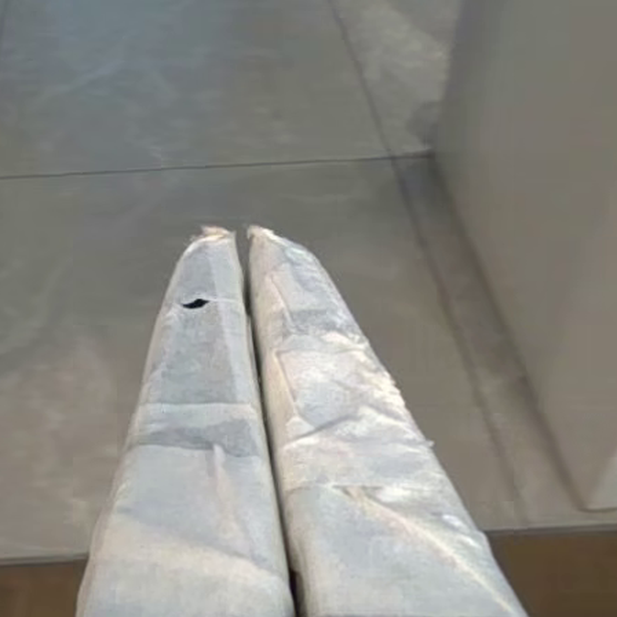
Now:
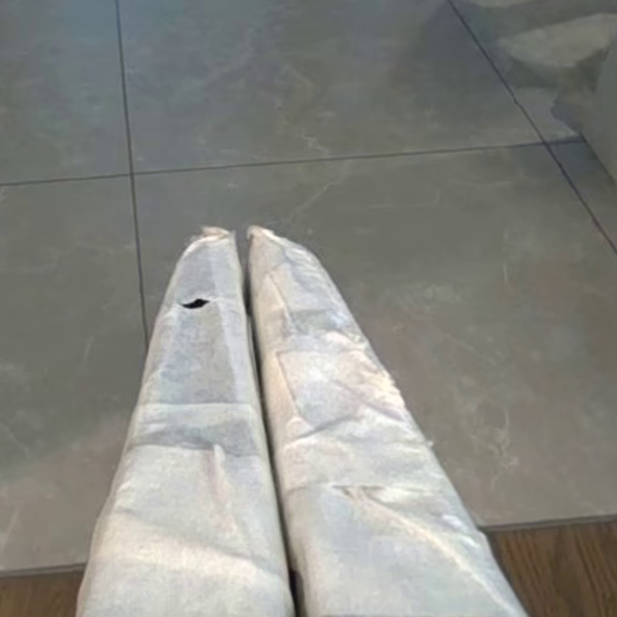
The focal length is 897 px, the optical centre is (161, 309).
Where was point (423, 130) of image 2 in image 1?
[272, 141]
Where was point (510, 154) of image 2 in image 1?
[353, 168]
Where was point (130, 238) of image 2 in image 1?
out of view
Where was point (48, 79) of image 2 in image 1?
out of view
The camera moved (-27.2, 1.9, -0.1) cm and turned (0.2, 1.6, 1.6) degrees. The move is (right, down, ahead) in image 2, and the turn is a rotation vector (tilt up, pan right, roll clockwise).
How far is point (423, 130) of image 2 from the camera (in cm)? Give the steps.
Same point in image 1: (272, 141)
Lens distortion: small
With the camera's turn undone = (272, 141) rotated by (-0.2, -1.6, -1.6) degrees = (242, 142)
Parallax in x = 242 - 423 = -181 px
Pixels from centre = 242 - 161 = 81 px
Depth = (focal length * move right - pixels from centre * move ahead) / parallax = (897 * (-27.2) - 81 * (-0.1)) / (-181) = (-24398.4 - (-8.1)) / (-181) = -24390.3 / (-181) = 134.8 cm
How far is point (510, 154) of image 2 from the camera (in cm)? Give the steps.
Same point in image 1: (353, 168)
Lens distortion: small
With the camera's turn undone = (353, 168) rotated by (-0.2, -1.6, -1.6) degrees = (323, 167)
Parallax in x = 323 - 510 = -187 px
Pixels from centre = 323 - 161 = 162 px
Depth = (focal length * move right - pixels from centre * move ahead) / parallax = (897 * (-27.2) - 162 * (-0.1)) / (-187) = (-24398.4 - (-16.2)) / (-187) = -24382.2 / (-187) = 130.4 cm
